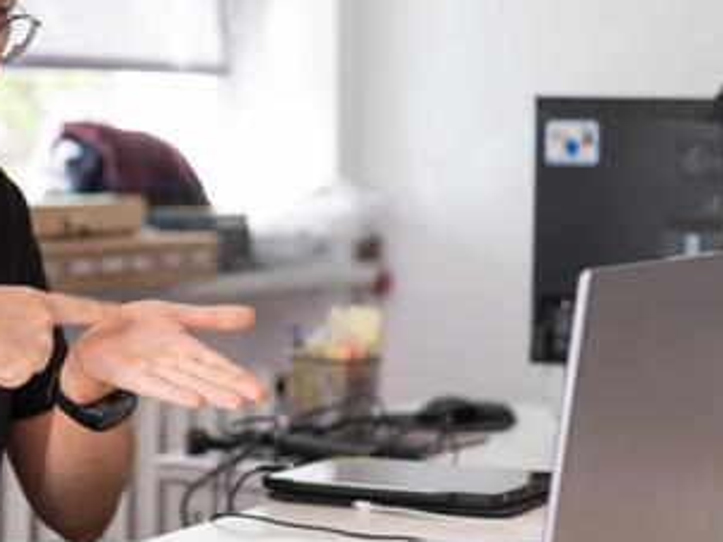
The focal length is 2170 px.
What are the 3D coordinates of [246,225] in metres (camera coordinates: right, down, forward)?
(-0.24, -0.09, 4.47)

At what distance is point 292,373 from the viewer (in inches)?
119

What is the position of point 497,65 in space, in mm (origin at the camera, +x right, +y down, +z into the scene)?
(310, -469, 4971)

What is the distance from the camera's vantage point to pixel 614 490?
1.60m

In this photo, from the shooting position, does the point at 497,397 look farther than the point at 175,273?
Yes

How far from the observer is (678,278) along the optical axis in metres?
1.63

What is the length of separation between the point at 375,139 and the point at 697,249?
2466mm

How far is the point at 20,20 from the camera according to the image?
2184mm

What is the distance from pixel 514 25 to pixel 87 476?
2795 millimetres

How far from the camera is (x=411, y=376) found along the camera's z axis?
5.11m

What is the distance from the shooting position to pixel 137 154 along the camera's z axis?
4.35 m

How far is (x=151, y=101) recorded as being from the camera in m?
4.83

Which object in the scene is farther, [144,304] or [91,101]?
[91,101]

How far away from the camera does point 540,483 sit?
2.33 meters

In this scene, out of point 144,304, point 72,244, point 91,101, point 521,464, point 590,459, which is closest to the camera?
point 590,459

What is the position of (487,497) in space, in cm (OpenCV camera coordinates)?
(13, 23, 223)

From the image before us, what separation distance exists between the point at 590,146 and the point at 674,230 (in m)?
0.15

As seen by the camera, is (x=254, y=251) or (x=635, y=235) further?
(x=254, y=251)

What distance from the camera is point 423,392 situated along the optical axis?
5.12 metres

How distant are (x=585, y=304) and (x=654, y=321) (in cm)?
15

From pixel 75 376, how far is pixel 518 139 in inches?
116

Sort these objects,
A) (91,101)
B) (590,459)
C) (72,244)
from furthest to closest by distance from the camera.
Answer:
1. (91,101)
2. (72,244)
3. (590,459)

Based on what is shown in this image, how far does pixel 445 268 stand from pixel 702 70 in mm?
760
